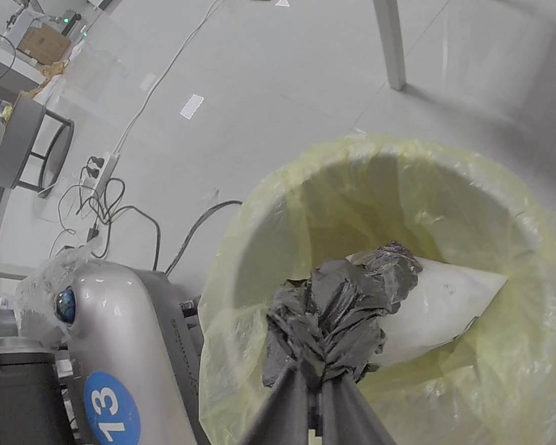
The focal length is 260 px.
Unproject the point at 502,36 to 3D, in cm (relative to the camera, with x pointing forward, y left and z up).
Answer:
(33.7, -43.7, 38.3)

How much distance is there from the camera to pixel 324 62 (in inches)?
20.38

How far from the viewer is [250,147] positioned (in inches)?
21.70

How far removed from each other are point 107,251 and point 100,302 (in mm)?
565

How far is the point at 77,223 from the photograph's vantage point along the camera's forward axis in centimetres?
88.6

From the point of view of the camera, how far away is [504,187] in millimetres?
122

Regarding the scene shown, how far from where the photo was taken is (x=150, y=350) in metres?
0.250

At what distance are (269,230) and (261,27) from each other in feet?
2.423

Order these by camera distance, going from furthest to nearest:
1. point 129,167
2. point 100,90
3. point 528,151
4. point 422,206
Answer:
point 100,90, point 129,167, point 528,151, point 422,206

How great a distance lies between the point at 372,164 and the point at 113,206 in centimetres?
85.3

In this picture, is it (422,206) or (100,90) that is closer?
(422,206)

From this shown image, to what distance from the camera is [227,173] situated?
0.564m

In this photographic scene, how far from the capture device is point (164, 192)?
25.88 inches

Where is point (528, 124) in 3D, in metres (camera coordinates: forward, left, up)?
(0.296, -0.404, 0.166)

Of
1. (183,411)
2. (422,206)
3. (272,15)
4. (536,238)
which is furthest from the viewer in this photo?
(272,15)

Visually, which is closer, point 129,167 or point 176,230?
point 176,230

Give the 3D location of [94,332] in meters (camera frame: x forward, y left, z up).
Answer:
(0.261, 0.217, -0.125)

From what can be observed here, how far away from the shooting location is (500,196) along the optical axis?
0.122 m

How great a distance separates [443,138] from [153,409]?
1.762 ft

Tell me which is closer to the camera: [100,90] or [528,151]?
[528,151]

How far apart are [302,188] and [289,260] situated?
61 millimetres

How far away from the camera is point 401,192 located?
16.5cm

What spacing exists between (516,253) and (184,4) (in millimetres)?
1499
